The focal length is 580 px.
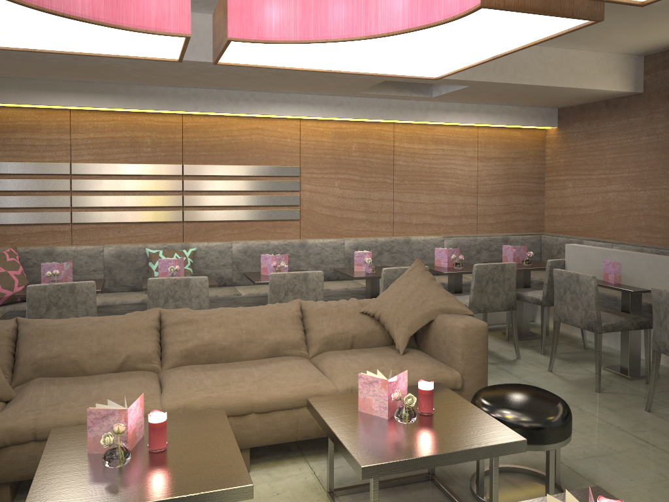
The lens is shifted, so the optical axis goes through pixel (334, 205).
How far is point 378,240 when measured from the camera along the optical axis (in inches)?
218

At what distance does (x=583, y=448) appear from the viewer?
117 inches

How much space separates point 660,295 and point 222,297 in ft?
10.2

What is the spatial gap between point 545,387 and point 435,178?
257 cm

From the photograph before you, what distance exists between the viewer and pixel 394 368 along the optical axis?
118 inches

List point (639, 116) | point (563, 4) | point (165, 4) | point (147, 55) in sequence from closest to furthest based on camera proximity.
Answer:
point (563, 4) → point (165, 4) → point (147, 55) → point (639, 116)

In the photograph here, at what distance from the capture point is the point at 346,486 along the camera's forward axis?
102 inches

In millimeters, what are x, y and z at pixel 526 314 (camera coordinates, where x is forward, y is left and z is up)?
(5148, -1715, -967)

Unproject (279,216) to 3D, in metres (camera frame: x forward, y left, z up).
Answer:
(5.38, 0.51, -0.10)

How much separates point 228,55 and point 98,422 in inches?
60.1

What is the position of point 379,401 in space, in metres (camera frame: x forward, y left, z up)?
(2.33, -0.18, -0.79)

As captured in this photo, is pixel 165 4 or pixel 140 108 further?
pixel 140 108

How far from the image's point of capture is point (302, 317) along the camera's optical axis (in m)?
3.35

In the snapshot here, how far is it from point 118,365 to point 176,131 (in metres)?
2.64

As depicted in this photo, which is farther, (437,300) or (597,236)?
(597,236)

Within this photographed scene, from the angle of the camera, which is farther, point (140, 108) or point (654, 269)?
point (140, 108)

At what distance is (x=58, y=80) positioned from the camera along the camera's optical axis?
4.57 meters

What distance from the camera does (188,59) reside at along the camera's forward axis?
3.85 meters

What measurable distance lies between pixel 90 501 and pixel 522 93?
181 inches

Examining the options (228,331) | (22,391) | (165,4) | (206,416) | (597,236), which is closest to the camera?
(165,4)

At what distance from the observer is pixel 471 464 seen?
2.80m

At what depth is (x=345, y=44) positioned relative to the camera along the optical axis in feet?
7.54

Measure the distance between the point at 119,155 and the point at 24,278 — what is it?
1234 mm
